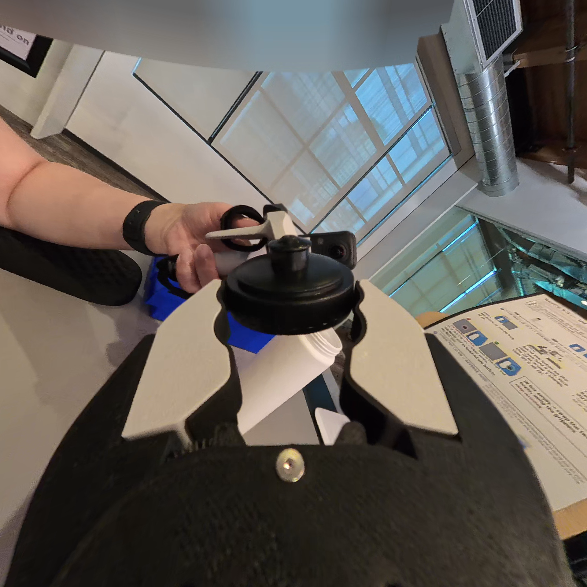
- What is the direct line distance between the printed instruction sheet at pixel <524, 365> and the black lid at pixel <286, 295> in centimeters? Number only.
= 50.1
- closer one? the spot at <112, 90> / the printed instruction sheet at pixel <524, 365>
= printed instruction sheet at pixel <524, 365>
- Tell me how far into the scene the spot at <59, 109> sits, measured from the camera. Measure in centimeters. Number only.
= 181.3
- Find the distance between the spot at <111, 115> and the white bottle at pixel <286, 371>. Measure in centimeters. Number only.
= 285.7
- How much more distant from the viewpoint is the white bottle at pixel <286, 371> than the black lid at pixel <286, 295> in centimeters? Number only.
= 18.1
- Could you figure out which of the spot at <260, 154> and the spot at <111, 115> is farther away?
= spot at <260, 154>
- How far does the spot at <533, 113> lie from the point of view of this shot in centimeters? Number only.
= 274.9
